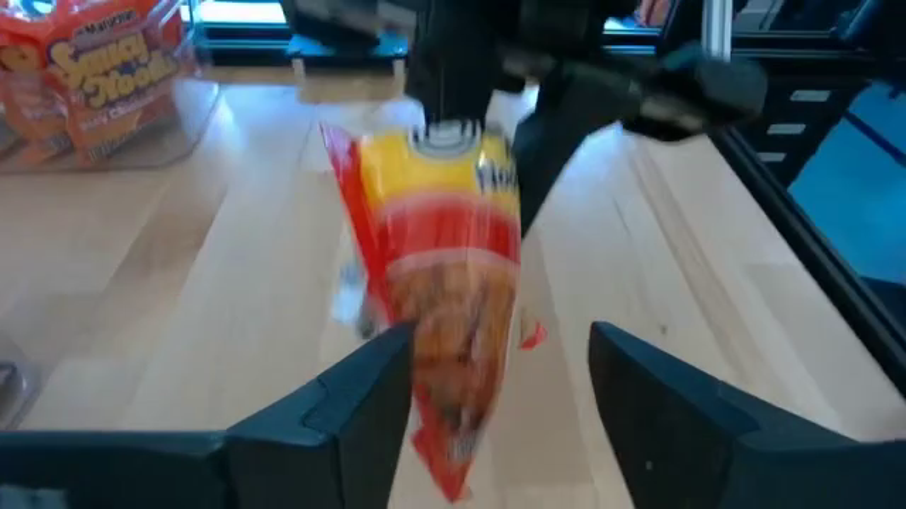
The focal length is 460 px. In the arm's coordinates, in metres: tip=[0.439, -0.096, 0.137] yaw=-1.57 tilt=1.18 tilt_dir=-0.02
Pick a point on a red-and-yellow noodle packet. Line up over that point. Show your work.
Red-and-yellow noodle packet: pixel (426, 178)
Spot straight below the gripper: (491, 378)
Error right in the image: about -0.019 m
Error up in the image: about 0.043 m
Image right, in the arm's axes = (cos(yaw), sin(yaw)) = (cos(-1.57), sin(-1.57)) = (0.001, -1.000)
Image up, in the arm's axes = (-sin(yaw), cos(yaw)) = (1.000, 0.001)
Move = error right * image right + error up * image up = -0.019 * (0.001, -1.000) + 0.043 * (1.000, 0.001) = (0.043, 0.019) m
Target = tip + move = (0.439, -0.096) + (0.043, 0.019) = (0.482, -0.077) m
Distance to move = sqrt(0.043^2 + 0.019^2) = 0.047 m
Already lined up (within 0.02 m)? 0.047 >= 0.02, so no
